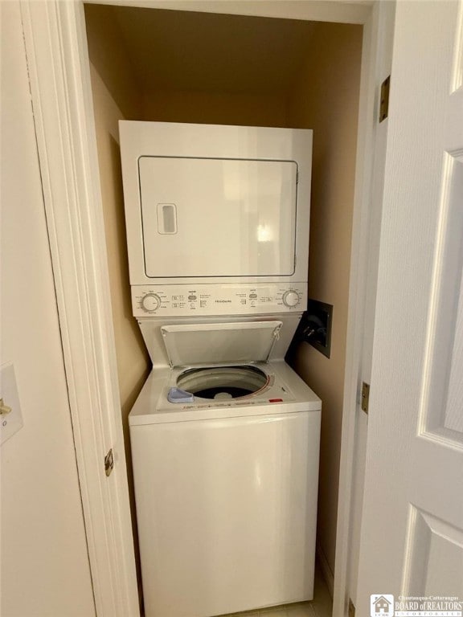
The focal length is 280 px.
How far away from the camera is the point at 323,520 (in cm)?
151

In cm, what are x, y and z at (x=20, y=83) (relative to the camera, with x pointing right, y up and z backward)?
(-46, 49, -61)

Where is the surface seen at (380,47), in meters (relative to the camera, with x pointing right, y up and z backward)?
(0.40, 0.69, -0.75)

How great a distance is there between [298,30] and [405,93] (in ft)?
4.08

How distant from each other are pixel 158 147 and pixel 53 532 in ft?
4.35

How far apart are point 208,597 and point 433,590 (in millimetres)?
972

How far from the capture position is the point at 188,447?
1.12 metres

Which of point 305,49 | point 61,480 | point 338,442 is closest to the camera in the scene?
point 61,480

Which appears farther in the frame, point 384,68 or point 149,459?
point 149,459

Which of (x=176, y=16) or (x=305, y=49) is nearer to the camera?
(x=176, y=16)

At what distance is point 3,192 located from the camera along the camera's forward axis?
0.55 metres

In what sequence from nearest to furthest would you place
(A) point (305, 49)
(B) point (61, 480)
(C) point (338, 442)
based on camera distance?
(B) point (61, 480), (C) point (338, 442), (A) point (305, 49)

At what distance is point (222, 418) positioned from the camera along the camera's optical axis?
3.72 feet

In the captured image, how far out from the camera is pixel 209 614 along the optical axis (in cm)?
130

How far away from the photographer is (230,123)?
83.2 inches

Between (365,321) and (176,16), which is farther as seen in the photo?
(176,16)

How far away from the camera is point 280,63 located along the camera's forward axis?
1.75m

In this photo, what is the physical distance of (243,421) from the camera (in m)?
1.14

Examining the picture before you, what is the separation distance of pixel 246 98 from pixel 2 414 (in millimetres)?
2413

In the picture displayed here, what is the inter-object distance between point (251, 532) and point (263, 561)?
18 centimetres

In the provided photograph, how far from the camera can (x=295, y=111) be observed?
1.89 meters

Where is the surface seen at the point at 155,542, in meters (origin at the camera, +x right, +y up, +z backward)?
(-0.32, -0.98, -1.18)

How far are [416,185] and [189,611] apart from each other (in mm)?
1901
